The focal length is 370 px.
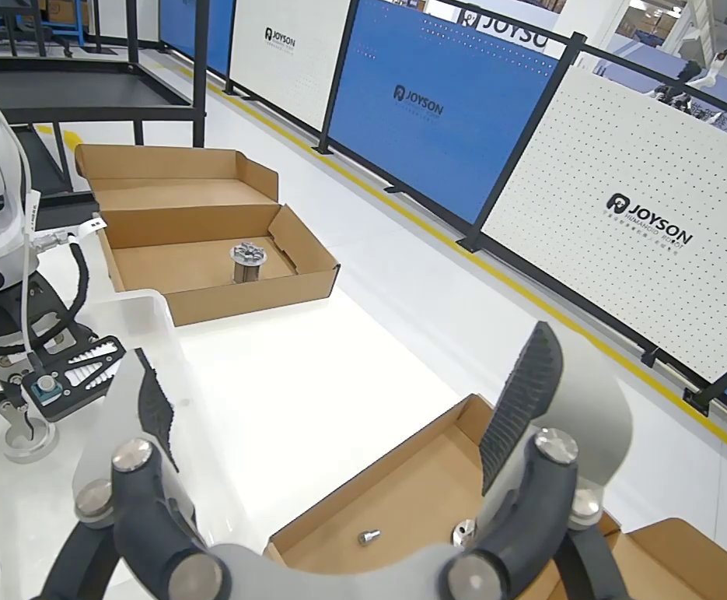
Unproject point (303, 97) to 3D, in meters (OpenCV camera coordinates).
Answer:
(-0.393, -1.310, 2.433)

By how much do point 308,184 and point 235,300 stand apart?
66.78 inches

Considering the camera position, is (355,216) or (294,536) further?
(355,216)

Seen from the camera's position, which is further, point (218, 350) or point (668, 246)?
point (668, 246)

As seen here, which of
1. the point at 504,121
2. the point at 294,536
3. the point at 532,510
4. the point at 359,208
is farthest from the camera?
the point at 359,208

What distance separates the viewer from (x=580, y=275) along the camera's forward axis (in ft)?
5.631

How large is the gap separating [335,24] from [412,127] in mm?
778

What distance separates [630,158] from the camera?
1.453 meters

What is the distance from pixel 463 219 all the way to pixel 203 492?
74.93 inches

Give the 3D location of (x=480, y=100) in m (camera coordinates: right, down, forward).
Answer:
(0.562, -0.950, 1.787)

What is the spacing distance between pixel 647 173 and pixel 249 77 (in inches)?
101.09

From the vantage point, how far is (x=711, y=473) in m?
1.197

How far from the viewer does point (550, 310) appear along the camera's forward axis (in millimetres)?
1752

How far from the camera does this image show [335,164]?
7.794 ft

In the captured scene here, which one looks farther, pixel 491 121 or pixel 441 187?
pixel 441 187

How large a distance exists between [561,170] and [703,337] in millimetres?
879

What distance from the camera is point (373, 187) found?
2.274 meters

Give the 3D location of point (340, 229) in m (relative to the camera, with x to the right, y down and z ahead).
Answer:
(-0.115, -0.329, 1.822)

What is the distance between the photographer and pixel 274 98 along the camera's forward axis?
102.29 inches

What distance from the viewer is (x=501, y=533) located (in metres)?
0.066

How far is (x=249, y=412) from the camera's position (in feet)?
1.390

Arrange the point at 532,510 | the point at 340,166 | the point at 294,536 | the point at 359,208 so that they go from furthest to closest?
the point at 340,166, the point at 359,208, the point at 294,536, the point at 532,510

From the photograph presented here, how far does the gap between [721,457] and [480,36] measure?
195.4 cm
